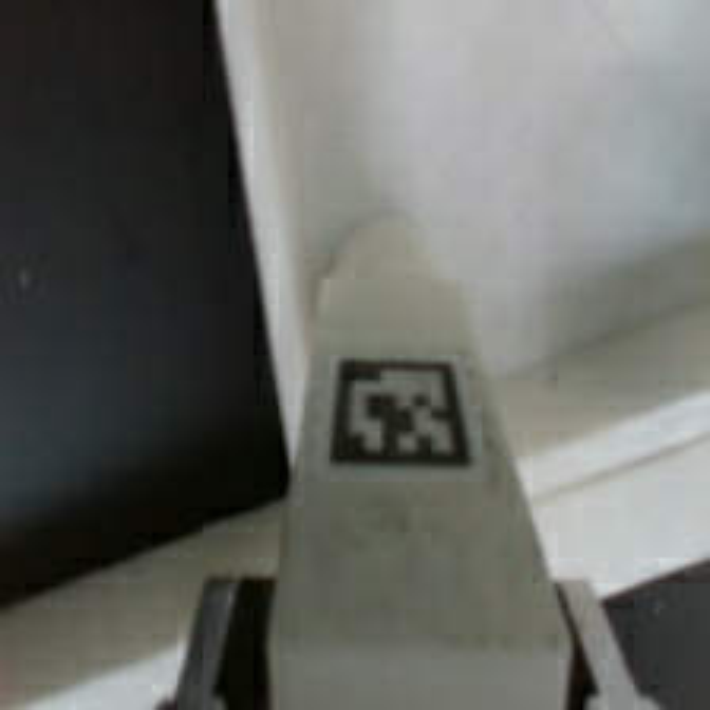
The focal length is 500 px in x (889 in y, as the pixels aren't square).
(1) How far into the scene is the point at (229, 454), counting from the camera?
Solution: about 14.9 cm
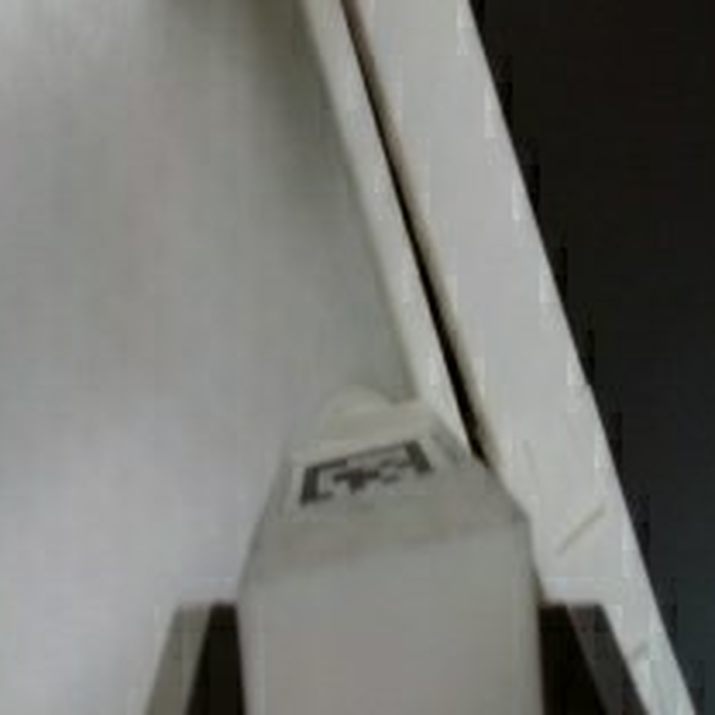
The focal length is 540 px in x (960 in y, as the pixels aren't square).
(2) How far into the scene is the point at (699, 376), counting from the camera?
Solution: about 14.3 cm
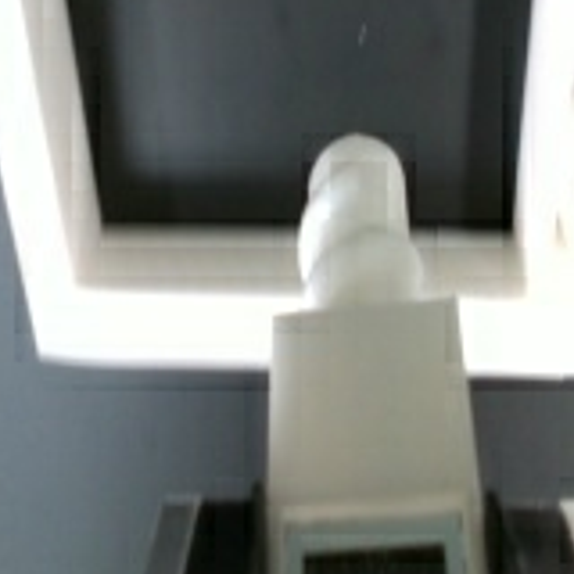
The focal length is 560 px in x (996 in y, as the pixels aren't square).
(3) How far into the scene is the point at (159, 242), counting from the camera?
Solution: about 25.7 cm
